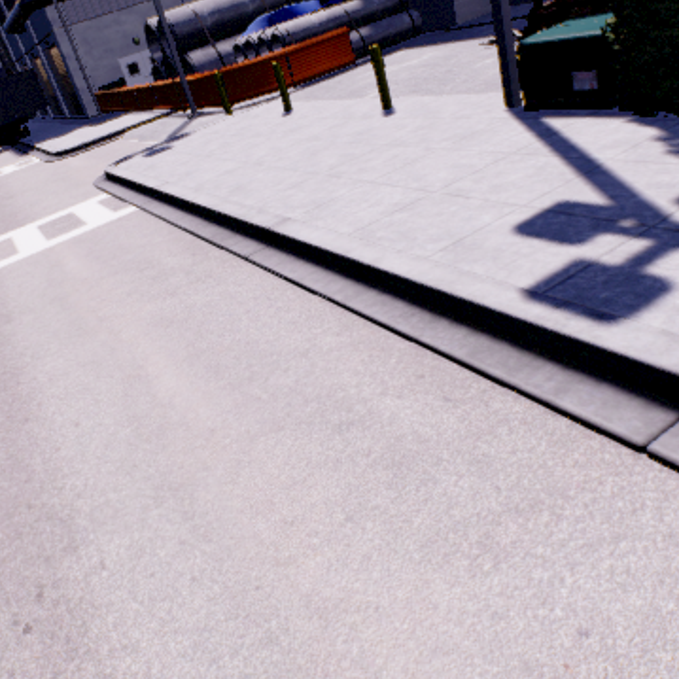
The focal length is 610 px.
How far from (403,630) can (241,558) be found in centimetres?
101

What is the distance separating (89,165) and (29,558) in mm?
16907

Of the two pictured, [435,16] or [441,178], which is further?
[435,16]

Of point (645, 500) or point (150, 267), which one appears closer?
point (645, 500)

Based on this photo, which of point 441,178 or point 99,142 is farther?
point 99,142

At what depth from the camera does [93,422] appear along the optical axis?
5066mm

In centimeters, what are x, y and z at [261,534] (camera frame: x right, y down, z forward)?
(-48, 113, 362)

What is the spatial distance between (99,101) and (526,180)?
33.3 metres

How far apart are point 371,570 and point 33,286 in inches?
300

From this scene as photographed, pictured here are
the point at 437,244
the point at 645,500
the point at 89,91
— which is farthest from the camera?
the point at 89,91

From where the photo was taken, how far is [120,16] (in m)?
32.9

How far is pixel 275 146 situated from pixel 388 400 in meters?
8.50

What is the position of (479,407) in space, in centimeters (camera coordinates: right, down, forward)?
(88, 42, 416)

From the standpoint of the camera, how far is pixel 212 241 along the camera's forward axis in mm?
8253

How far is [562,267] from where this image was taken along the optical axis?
4.91 meters

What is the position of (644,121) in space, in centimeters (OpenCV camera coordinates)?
(345, -254, 732)

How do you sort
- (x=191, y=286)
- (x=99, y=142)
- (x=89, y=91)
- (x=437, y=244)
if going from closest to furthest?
(x=437, y=244), (x=191, y=286), (x=99, y=142), (x=89, y=91)

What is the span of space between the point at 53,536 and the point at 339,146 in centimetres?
800

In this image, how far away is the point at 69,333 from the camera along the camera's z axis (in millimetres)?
6856

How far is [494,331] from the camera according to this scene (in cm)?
472

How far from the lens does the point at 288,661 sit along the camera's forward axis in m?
2.94

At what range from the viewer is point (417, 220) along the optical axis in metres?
6.48

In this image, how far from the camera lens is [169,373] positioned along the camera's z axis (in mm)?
5487
